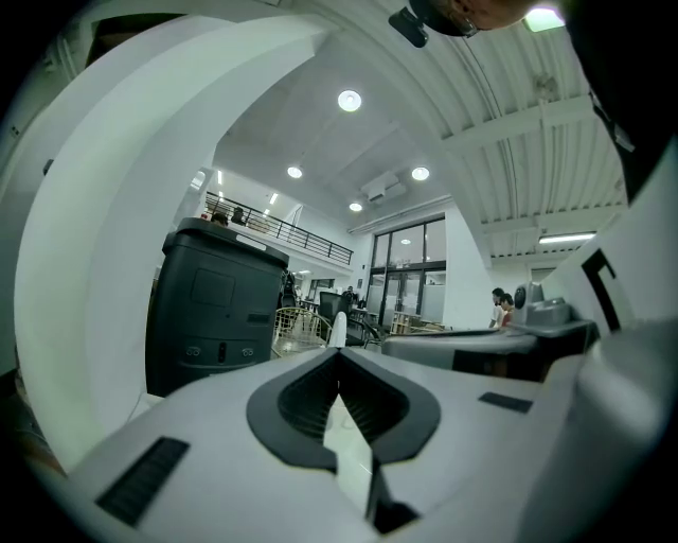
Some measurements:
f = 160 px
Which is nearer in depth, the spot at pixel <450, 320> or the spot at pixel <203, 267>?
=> The spot at pixel <203, 267> is nearer the lens.
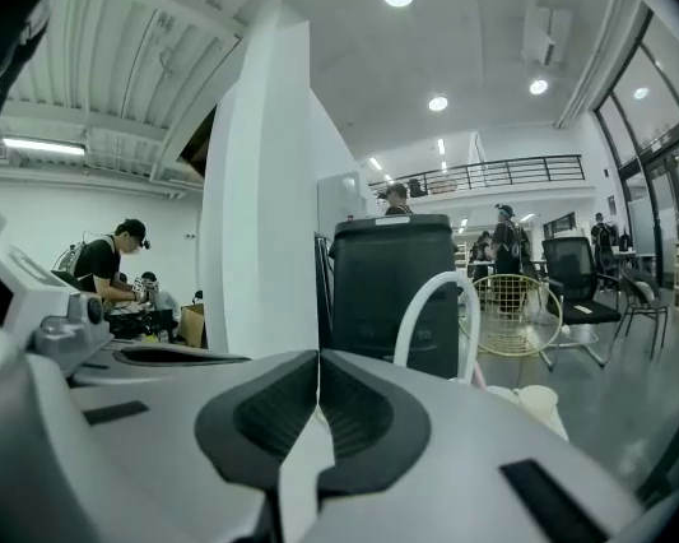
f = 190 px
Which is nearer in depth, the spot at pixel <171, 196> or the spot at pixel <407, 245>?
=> The spot at pixel <407, 245> is nearer the lens.
